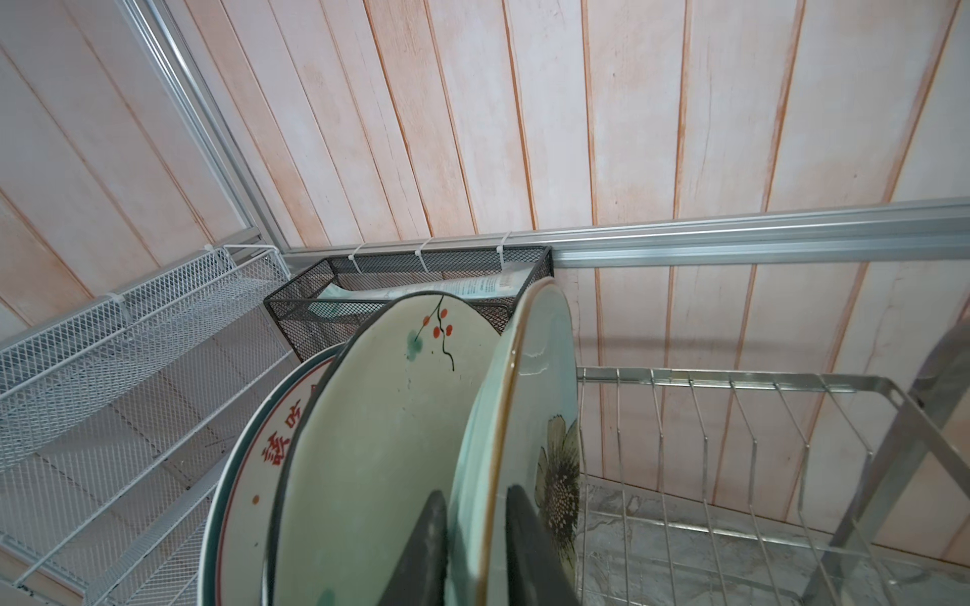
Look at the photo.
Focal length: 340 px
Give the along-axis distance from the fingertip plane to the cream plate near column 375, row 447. 3.7cm.
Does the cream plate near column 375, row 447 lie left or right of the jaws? Left.
